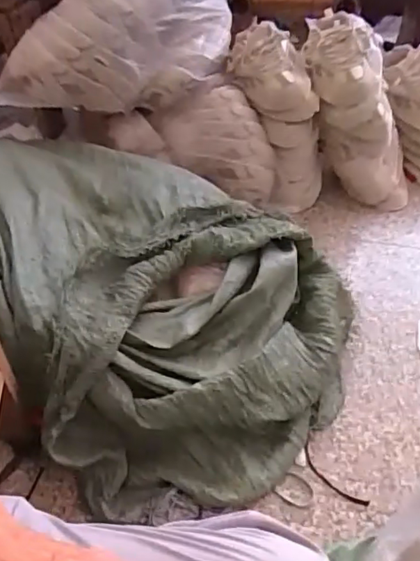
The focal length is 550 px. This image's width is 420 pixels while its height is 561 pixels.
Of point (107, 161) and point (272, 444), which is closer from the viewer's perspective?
point (272, 444)

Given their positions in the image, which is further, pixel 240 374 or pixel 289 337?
pixel 289 337

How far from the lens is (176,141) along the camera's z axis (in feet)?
3.825

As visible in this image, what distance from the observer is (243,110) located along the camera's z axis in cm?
117.6

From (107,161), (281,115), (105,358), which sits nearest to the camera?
(105,358)

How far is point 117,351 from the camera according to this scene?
0.783 meters

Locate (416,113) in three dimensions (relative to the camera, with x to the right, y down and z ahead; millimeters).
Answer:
(477, -386, 1348)

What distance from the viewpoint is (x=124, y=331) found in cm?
79.2

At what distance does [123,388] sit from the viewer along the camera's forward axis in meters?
0.780

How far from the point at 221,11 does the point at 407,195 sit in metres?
0.602

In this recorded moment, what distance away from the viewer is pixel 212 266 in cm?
90.5

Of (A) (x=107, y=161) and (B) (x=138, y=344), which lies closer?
(B) (x=138, y=344)

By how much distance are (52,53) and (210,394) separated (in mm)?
642

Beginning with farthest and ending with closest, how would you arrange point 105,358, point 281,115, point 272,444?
1. point 281,115
2. point 272,444
3. point 105,358

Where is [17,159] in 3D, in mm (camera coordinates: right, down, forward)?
(-344, -217, 961)

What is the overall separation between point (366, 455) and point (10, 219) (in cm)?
68.7

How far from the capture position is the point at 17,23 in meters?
1.029

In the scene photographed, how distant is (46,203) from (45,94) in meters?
0.207

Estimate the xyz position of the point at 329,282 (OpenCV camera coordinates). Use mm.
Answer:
(205, 6, 974)

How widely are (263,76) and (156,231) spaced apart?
0.469 m

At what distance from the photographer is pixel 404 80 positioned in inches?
52.62

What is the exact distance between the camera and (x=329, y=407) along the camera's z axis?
93.7 centimetres

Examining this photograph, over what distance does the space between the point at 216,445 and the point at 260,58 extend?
0.789 m
